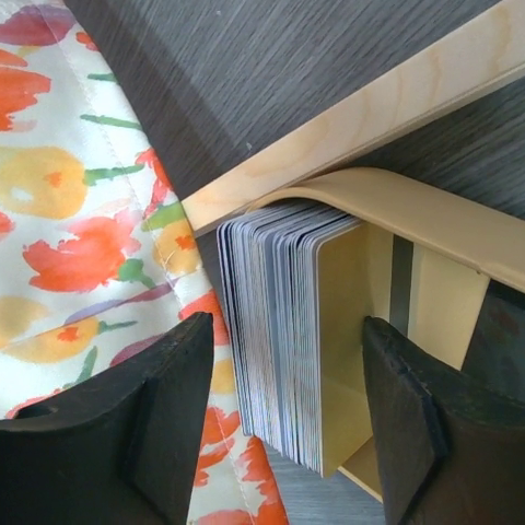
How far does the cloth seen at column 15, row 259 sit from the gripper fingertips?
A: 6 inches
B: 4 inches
B
